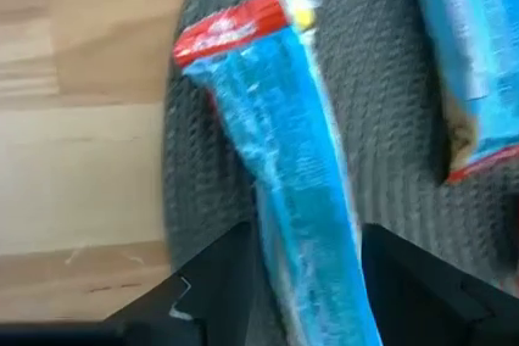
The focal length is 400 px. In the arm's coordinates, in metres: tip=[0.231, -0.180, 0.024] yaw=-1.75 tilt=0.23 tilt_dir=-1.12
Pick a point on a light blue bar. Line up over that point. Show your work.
Light blue bar: pixel (288, 191)
Spot straight below the gripper: (306, 235)
Offset right in the image: about -0.005 m
Offset up in the image: about 0.013 m
Image right, in the arm's axes = (cos(yaw), sin(yaw)) = (cos(-1.75), sin(-1.75)) = (-0.178, -0.984)
Image up, in the arm's axes = (-sin(yaw), cos(yaw)) = (0.984, -0.178)
Move = offset right * image right + offset up * image up = -0.005 * (-0.178, -0.984) + 0.013 * (0.984, -0.178) = (0.014, 0.003) m
Goal = tip + move = (0.231, -0.180) + (0.014, 0.003) = (0.245, -0.177) m
Distance to move = sqrt(0.014^2 + 0.003^2) = 0.014 m
Lined up before moving (within 0.02 m)? 0.014 < 0.02, so yes
